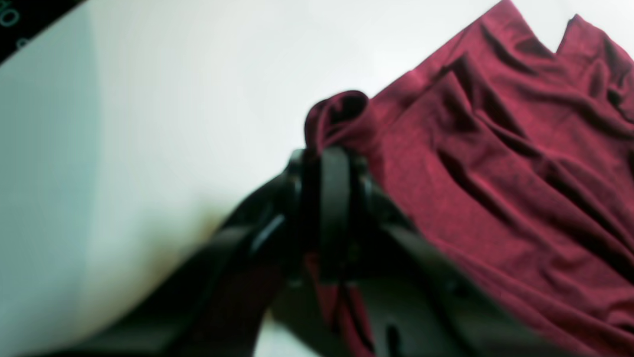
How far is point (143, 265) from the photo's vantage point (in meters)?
0.174

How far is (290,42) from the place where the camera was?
23.8 cm

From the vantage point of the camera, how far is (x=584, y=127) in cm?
27.8

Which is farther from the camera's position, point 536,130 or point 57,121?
point 536,130

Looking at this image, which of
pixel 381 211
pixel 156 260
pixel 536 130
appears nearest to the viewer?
pixel 381 211

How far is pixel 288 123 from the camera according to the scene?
21.8 centimetres

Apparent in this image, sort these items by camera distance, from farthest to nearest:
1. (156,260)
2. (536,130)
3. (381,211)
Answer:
1. (536,130)
2. (156,260)
3. (381,211)

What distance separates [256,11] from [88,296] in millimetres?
211

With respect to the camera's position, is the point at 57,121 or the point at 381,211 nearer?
the point at 381,211

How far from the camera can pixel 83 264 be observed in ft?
0.553

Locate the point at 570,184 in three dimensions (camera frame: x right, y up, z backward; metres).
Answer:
(0.199, -0.005, -0.249)

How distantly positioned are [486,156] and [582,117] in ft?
0.392

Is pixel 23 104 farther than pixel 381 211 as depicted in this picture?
Yes

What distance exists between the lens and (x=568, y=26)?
0.313 metres

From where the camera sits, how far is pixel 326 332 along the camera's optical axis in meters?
0.182

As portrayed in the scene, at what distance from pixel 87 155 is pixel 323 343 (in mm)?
173

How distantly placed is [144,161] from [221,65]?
0.081 metres

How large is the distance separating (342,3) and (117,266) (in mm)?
242

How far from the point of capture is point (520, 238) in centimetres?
22.8

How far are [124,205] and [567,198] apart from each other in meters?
0.311

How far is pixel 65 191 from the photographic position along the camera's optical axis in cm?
17.7

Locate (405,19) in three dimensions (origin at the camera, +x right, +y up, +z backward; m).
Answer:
(0.074, 0.131, -0.269)

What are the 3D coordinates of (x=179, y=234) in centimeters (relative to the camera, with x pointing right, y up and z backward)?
(-7.9, -3.2, -18.3)
